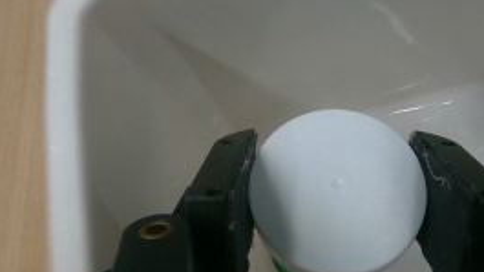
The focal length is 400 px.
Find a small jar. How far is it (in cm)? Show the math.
Position in the image: (336, 192)
Endpoints: (255, 225), (420, 170)
Size in pixels = √((420 − 255)² + (225 − 170)²) = 174 px
Actual size ≈ 4.0 cm
Distance = focal length × actual size ÷ size in pixels = 400 × 4.0 ÷ 174 = 9.2 cm
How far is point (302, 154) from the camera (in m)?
0.093
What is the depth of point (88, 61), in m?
0.085
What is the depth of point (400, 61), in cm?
17.1
